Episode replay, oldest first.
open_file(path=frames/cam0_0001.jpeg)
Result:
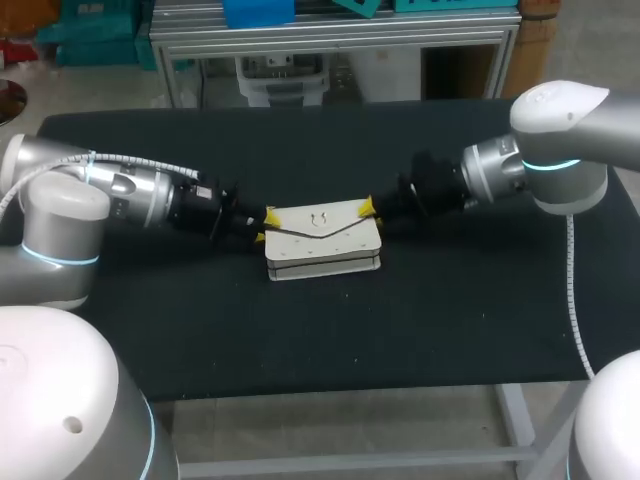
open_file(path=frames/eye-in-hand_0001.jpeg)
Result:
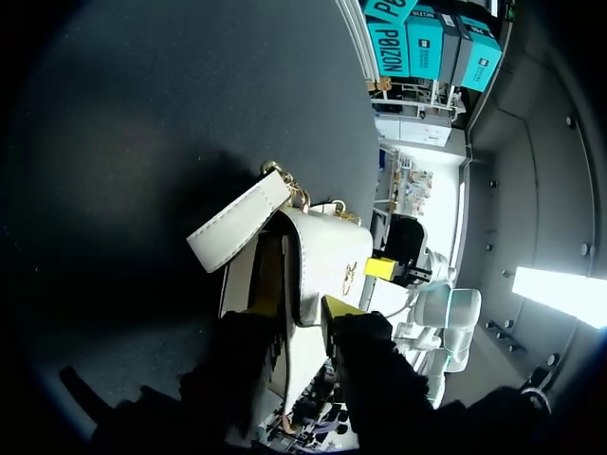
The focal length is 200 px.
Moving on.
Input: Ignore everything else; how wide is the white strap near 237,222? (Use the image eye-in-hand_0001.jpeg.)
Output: 17 millimeters
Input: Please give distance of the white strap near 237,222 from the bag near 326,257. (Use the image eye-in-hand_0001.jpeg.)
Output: 68 millimeters
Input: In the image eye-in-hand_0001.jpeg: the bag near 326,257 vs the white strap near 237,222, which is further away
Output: The bag
